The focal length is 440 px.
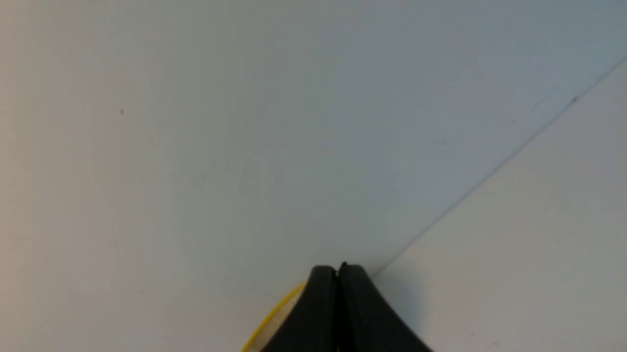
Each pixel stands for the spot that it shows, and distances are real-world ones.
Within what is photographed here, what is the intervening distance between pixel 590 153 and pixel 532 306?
7.14 inches

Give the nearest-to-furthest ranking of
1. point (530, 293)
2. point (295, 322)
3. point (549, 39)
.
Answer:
point (295, 322) < point (530, 293) < point (549, 39)

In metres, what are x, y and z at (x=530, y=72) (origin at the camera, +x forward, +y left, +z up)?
(0.474, -0.220, 0.119)

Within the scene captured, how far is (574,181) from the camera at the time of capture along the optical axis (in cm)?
44.6

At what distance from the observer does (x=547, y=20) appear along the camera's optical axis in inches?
18.42

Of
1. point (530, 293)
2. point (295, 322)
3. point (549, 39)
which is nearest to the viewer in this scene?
point (295, 322)

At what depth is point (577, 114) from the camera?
52.0cm

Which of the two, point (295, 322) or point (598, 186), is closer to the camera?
point (295, 322)

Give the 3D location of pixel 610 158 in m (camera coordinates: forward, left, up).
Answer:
(0.426, -0.274, 0.024)

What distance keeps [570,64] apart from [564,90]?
2.9 cm

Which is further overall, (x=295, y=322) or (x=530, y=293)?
(x=530, y=293)

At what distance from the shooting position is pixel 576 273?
363 mm

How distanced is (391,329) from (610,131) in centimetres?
46.8

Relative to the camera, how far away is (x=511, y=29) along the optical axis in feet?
1.508

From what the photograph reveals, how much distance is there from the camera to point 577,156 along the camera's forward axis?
0.468m

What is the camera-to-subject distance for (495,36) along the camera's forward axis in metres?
0.457

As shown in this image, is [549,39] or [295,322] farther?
[549,39]

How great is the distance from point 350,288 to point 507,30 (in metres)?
0.440

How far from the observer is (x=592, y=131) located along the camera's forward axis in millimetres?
475

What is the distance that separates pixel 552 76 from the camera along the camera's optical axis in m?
0.479

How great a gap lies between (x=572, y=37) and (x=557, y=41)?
19 millimetres

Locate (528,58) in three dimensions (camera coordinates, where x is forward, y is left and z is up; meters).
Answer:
(0.471, -0.216, 0.133)

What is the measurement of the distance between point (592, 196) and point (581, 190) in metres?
0.020
